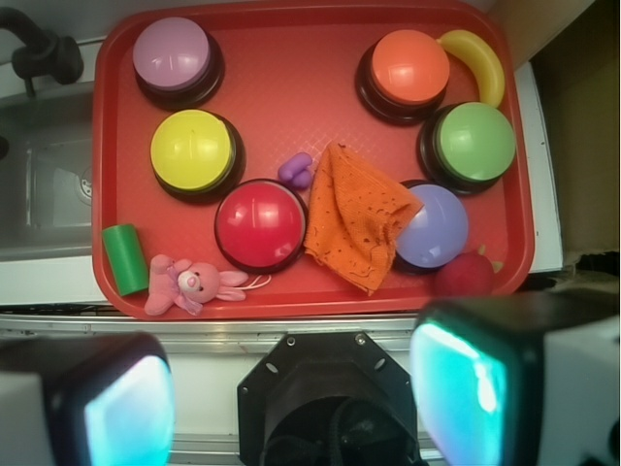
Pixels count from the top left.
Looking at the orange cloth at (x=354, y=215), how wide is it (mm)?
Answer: 84 mm
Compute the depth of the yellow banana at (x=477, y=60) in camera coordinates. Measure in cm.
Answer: 28.2 cm
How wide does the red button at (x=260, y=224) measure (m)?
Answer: 0.078 m
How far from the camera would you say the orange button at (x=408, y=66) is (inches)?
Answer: 10.5 in
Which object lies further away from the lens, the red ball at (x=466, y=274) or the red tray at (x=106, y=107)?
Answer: the red tray
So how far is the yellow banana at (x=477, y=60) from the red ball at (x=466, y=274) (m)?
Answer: 0.199 m
